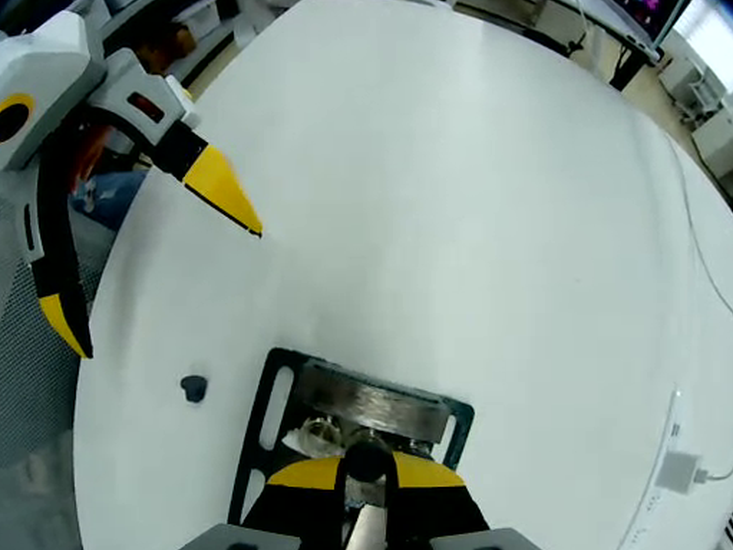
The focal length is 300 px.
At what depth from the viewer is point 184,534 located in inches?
5.49

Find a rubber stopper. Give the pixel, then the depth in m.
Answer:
(367, 458), 0.109 m

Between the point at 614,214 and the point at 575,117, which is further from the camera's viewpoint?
the point at 575,117

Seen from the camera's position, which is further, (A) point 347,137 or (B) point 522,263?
(A) point 347,137

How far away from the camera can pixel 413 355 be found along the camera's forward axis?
0.186m

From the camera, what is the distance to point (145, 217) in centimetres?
21.0

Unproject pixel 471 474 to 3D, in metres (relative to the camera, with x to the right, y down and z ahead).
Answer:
(0.073, 0.132, 0.165)

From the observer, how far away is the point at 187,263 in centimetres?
19.9

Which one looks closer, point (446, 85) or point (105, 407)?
point (105, 407)

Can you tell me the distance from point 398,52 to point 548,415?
373mm

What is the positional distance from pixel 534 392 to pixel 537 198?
15.5cm

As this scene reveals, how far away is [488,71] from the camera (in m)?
0.270

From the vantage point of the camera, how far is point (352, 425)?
5.24 inches

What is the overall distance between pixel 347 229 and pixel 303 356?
90mm

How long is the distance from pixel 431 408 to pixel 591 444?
0.559ft

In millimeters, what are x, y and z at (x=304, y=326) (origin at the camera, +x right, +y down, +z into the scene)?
(-39, 33, 189)

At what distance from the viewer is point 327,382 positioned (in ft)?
0.460

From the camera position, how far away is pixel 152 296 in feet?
0.627
